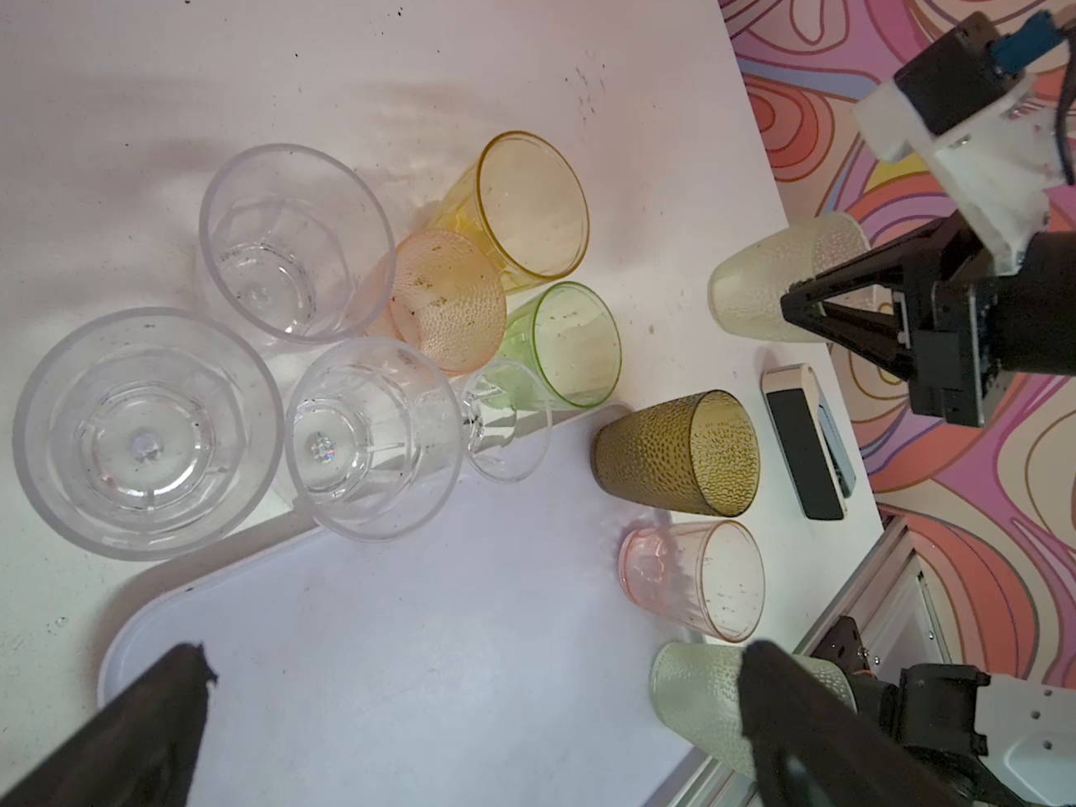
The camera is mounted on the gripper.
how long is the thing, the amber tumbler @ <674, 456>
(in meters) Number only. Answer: 0.111
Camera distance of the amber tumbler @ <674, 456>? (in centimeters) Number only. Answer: 35.1
